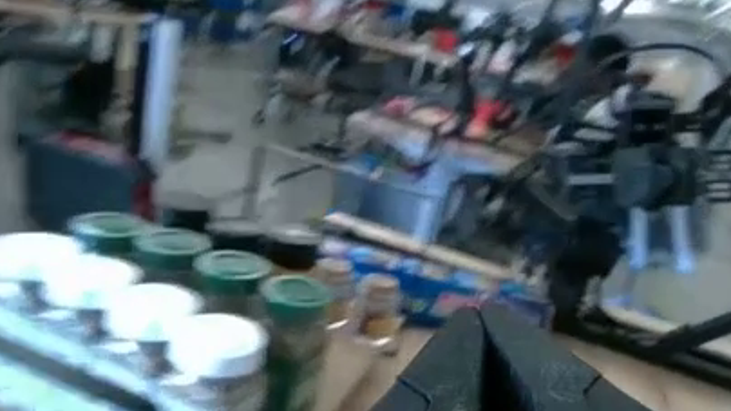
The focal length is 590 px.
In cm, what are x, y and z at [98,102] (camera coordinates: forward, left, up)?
(355.2, 151.9, 58.9)

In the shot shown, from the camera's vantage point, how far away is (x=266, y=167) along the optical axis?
3480mm

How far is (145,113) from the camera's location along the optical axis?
259.3 cm

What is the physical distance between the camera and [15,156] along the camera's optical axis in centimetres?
333.5

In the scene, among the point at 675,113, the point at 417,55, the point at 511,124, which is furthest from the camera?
the point at 417,55

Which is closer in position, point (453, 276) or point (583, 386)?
point (583, 386)

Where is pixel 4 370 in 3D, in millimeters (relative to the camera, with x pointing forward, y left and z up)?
(318, 185, -85)

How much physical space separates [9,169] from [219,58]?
176.7 cm

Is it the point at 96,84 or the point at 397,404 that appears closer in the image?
the point at 397,404

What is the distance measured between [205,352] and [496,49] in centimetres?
275.2

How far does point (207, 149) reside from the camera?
3.558m

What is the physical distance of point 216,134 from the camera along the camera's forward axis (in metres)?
3.791

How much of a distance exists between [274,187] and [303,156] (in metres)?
0.515

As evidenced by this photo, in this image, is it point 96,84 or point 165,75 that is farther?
point 96,84

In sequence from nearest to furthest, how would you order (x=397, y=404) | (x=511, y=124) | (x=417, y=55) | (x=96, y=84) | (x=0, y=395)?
(x=397, y=404) < (x=0, y=395) < (x=511, y=124) < (x=96, y=84) < (x=417, y=55)

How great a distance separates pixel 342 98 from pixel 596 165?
369.1 centimetres

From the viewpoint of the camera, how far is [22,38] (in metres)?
3.477

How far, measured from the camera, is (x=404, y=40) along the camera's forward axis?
404.8 cm

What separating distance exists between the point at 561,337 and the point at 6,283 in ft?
1.919

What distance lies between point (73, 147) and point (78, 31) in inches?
50.07

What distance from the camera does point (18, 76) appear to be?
3.441 meters

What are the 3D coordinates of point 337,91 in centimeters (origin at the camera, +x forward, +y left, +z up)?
(422.1, 18.5, 80.3)

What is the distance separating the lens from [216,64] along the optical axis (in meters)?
4.511
